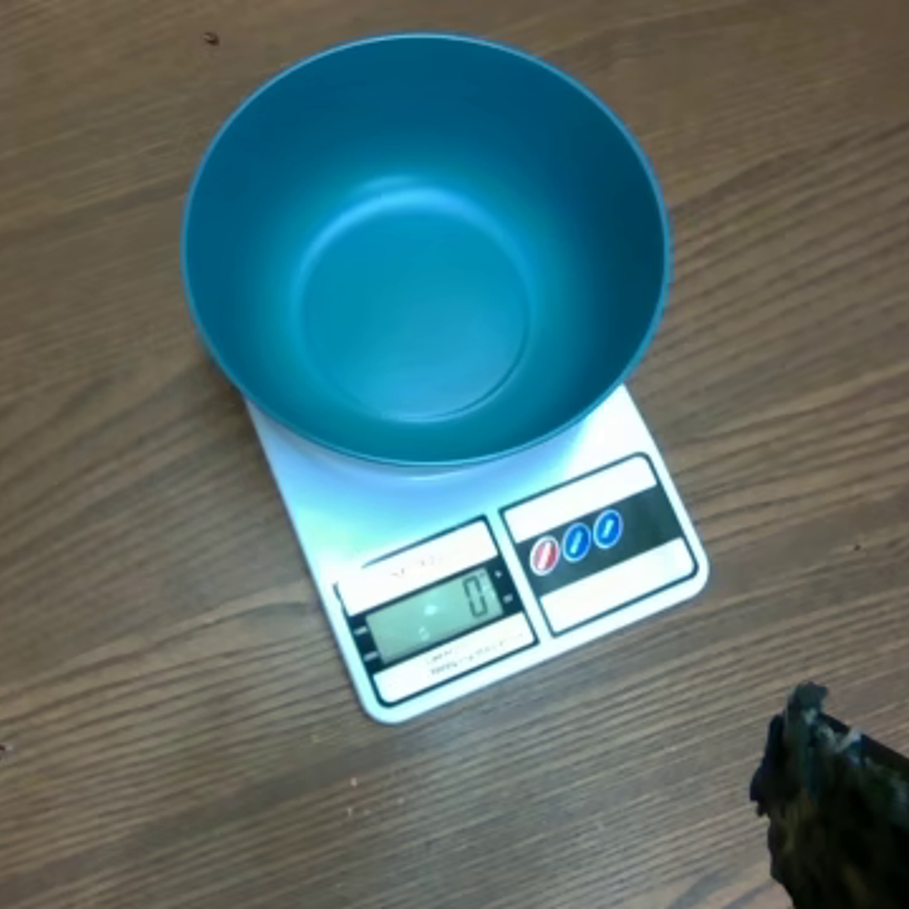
* **TCP proximity winner the white scale seen at (503, 594) vs the blue bowl seen at (422, 248):** the white scale
